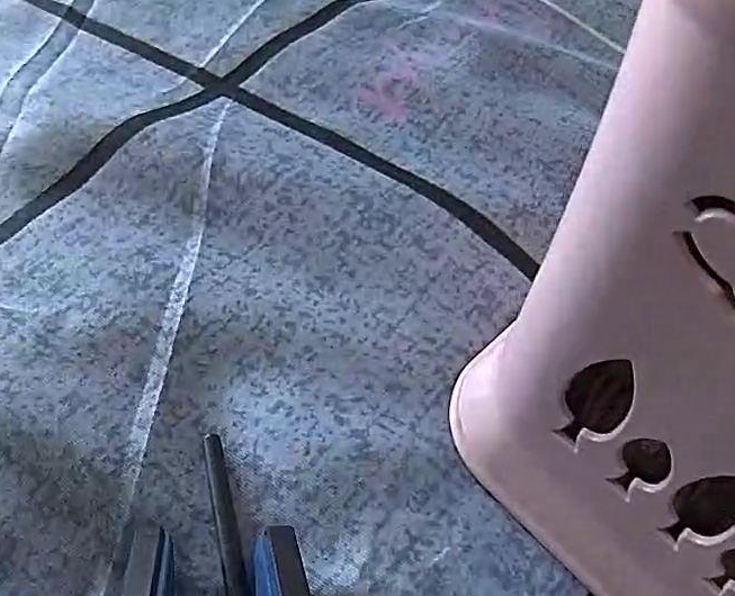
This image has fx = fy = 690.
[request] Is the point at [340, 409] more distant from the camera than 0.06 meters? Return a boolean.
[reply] true
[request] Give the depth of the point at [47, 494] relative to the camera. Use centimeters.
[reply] 11.7 centimeters
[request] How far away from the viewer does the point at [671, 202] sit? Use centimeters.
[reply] 8.4 centimeters
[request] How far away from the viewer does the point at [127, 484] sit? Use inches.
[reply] 4.8 inches
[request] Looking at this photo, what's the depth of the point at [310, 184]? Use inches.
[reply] 7.1 inches
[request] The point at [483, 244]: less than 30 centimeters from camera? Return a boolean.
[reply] true
